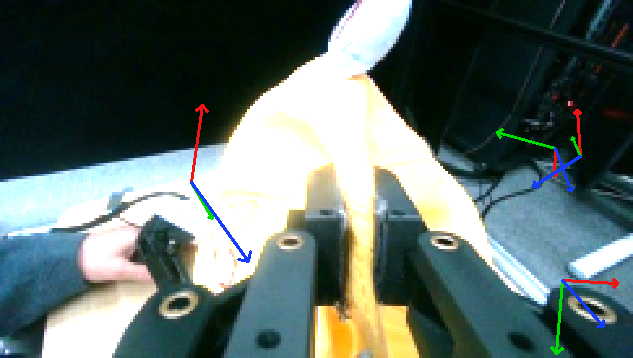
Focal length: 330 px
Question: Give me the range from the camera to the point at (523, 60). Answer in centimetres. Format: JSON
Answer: {"answer_cm": 119}

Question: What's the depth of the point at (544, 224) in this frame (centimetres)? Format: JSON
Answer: {"answer_cm": 147}

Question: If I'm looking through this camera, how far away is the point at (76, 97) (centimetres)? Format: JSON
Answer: {"answer_cm": 130}

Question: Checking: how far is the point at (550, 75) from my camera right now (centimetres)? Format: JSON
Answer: {"answer_cm": 157}

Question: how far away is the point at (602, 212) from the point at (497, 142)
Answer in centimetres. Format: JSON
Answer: {"answer_cm": 65}

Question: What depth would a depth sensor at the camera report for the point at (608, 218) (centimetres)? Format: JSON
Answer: {"answer_cm": 152}

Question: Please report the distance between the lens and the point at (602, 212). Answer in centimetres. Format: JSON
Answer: {"answer_cm": 154}

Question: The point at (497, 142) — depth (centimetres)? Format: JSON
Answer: {"answer_cm": 146}

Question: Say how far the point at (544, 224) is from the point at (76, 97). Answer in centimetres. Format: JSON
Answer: {"answer_cm": 208}

